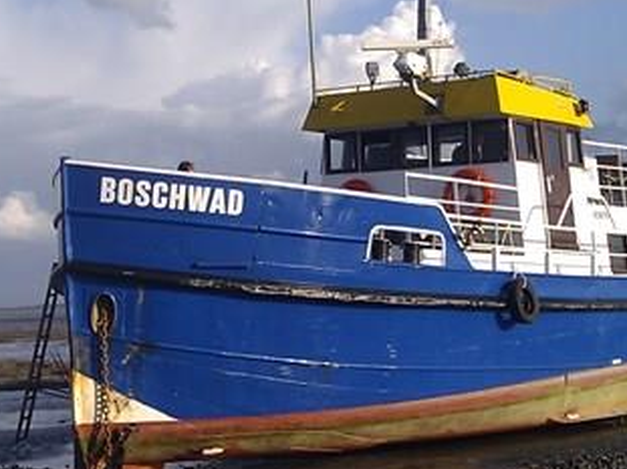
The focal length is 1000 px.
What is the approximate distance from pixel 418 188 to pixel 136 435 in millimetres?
7181

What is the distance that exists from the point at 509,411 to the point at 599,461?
2.55 m

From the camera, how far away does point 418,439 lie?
15824mm

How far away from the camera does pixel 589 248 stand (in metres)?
18.3

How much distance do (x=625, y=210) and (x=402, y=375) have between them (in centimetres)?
709

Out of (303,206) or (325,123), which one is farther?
(325,123)

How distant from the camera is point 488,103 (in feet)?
57.7

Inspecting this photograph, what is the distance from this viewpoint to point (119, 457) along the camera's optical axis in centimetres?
1332

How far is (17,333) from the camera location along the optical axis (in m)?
71.1

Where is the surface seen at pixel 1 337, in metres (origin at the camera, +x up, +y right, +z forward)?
(-6.70, -20.31, 64.02)

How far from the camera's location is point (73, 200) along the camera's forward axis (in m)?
13.1

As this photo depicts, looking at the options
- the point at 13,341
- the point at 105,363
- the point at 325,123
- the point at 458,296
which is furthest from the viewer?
the point at 13,341

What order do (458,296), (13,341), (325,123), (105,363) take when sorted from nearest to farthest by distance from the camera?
(105,363), (458,296), (325,123), (13,341)

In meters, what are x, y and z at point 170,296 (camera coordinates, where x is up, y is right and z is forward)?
(-0.85, -1.93, 13.32)

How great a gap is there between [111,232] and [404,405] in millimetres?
5261

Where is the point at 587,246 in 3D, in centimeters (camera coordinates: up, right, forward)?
(-23, 491, 1800)

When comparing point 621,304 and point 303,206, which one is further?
point 621,304

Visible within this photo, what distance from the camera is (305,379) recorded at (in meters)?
14.2

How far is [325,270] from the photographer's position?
14147 millimetres

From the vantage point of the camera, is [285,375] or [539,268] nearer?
[285,375]

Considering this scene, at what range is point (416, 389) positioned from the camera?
15.3m

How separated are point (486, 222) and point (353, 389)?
3.74m

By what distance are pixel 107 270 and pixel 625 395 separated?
10.4 meters
